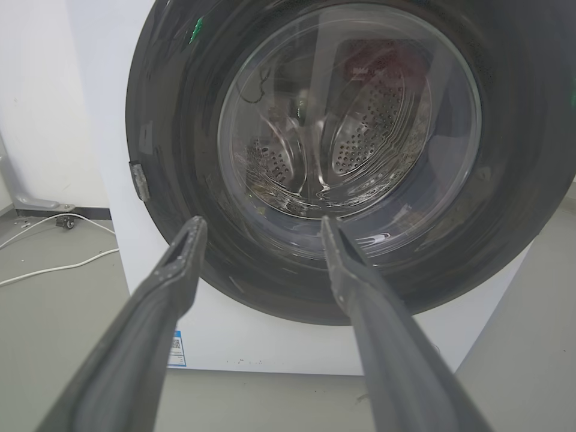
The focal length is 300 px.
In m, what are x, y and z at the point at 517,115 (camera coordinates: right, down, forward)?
(0.241, -0.105, 0.310)

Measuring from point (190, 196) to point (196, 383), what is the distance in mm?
453

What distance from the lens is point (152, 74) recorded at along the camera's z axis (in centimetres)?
28.2

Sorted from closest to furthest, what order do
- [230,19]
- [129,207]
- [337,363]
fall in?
[230,19] → [129,207] → [337,363]

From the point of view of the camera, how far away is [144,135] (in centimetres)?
31.4

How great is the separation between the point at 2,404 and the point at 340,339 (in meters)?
0.691

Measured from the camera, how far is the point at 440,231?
0.389m

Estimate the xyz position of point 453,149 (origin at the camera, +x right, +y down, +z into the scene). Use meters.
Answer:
(0.195, -0.079, 0.352)

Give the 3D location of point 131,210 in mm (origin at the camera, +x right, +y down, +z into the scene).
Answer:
(-210, -7, 386)

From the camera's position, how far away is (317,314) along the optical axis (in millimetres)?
434

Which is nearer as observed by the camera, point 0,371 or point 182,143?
point 182,143

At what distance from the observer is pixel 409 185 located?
40.8cm

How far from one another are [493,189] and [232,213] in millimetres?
320

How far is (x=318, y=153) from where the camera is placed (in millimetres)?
408

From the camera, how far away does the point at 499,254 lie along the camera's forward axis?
0.384 m

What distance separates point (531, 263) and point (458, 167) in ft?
2.877

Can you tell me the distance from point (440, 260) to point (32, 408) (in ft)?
2.592

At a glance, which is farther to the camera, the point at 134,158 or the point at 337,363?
the point at 337,363

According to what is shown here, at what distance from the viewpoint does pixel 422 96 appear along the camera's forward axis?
1.132 ft

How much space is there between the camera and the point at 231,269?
402 mm

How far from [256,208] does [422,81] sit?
25.4cm

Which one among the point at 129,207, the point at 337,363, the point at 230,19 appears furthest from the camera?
the point at 337,363
